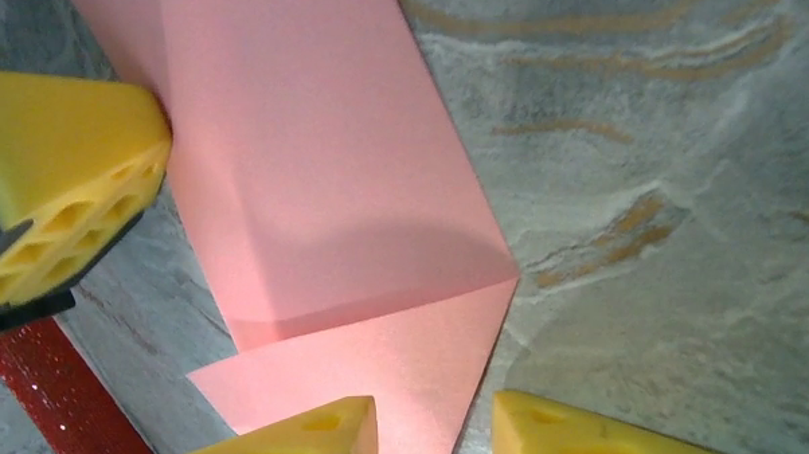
<question>What's the planar correction from the current tool axis to the paper at 344,235?</question>
<answer>1.8 centimetres to the left / 2.6 centimetres up</answer>
<question>What's the straight-line gap from fingertip to the red glittery bar at 51,380?</question>
<answer>~33.7 centimetres</answer>
<question>Where along the depth axis is the paper at 344,235, counting from the camera?</question>
<answer>~10.1 centimetres</answer>
